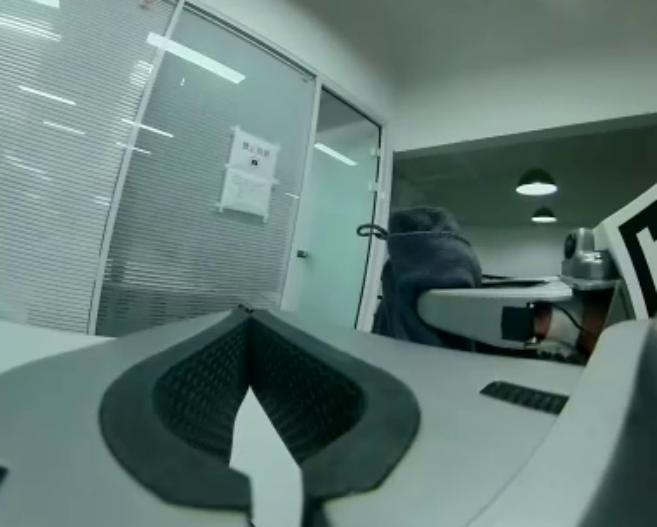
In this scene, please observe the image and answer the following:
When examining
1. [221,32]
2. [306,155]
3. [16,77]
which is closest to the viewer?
[16,77]

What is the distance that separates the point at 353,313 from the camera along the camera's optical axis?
2579 mm

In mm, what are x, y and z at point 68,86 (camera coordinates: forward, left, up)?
(597, 1128, 736)

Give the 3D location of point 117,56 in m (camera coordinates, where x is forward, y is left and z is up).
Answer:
(0.714, 0.981, 0.968)

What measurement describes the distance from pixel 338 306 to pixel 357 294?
0.228m

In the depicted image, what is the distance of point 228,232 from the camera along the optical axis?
1.414 meters

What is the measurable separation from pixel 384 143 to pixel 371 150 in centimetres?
16.7

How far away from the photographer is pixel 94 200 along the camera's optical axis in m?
0.839

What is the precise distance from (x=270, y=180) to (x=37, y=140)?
1.311 meters

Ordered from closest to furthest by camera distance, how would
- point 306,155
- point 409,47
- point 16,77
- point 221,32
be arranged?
point 16,77, point 221,32, point 306,155, point 409,47

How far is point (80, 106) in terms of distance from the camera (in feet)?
2.207

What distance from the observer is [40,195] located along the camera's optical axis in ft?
2.143

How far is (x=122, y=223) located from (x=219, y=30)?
1313 millimetres

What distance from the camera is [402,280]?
0.200 m

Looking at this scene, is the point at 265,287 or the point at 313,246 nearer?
the point at 265,287

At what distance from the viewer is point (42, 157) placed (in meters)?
0.614

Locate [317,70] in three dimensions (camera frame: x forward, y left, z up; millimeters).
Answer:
(1705, 6, 1478)

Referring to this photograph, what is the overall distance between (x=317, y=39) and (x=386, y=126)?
1147 mm

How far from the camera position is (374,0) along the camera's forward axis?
6.492 feet

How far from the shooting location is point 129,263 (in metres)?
1.038

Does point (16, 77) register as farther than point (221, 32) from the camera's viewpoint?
No

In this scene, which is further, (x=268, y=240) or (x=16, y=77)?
(x=268, y=240)

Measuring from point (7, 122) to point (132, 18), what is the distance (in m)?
0.859
